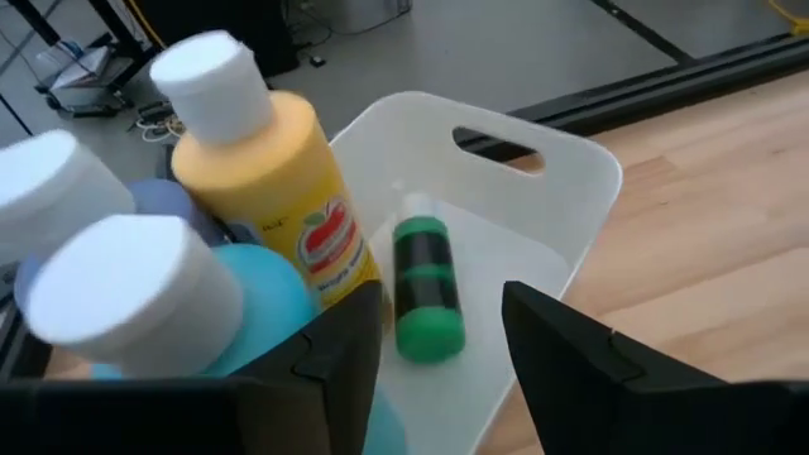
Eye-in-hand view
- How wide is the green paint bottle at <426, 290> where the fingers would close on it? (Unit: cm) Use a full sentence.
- To fit around the green paint bottle at <426, 290>, the fingers should spread 3.2 cm.
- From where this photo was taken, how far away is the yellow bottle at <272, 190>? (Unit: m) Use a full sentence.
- Along the camera's viewing axis, the yellow bottle at <272, 190> is 0.125 m out.
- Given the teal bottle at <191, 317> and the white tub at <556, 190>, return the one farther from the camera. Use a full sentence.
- Of the teal bottle at <191, 317> and the white tub at <556, 190>, the camera is farther from the white tub.
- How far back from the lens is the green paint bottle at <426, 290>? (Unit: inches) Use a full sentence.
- Relative to the camera, the green paint bottle at <426, 290> sits at a depth of 8.3 in.
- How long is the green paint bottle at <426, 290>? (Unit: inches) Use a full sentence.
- The length of the green paint bottle at <426, 290> is about 3.4 in.
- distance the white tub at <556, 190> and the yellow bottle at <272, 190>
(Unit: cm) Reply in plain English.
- Straight-line distance, the white tub at <556, 190> to the yellow bottle at <272, 190>: 15.6 cm.
